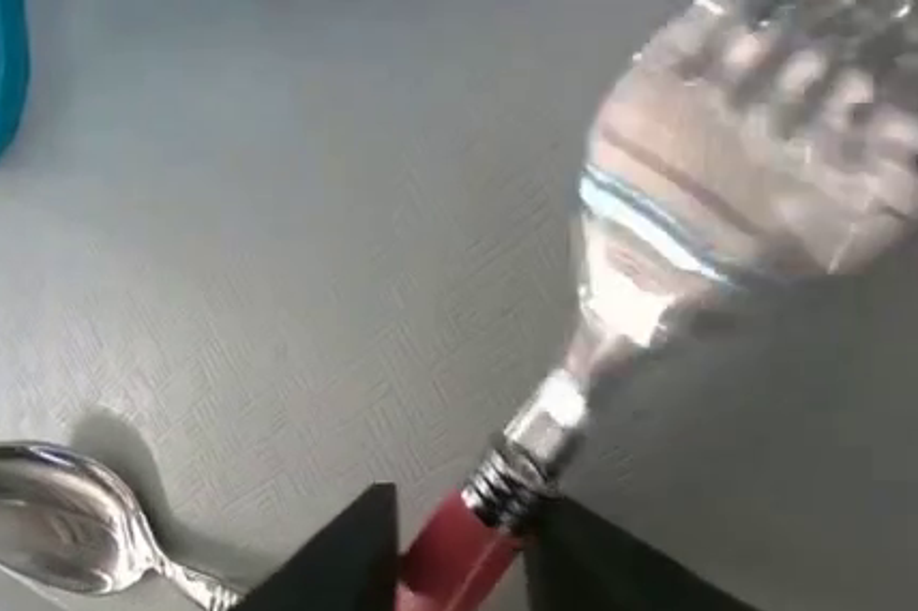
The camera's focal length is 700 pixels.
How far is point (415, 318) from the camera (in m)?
0.12
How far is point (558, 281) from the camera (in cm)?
10.6
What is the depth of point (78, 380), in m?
0.17
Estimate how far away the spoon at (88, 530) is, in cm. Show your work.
Actual size ≈ 3.2 cm
Endpoints: (66, 591), (111, 471)
Size in the image = √((111 - 66)² + (591 - 471)²) = 128 px
Depth = focal length × actual size / size in the image = 700 × 3.2 / 128 = 17.5 cm
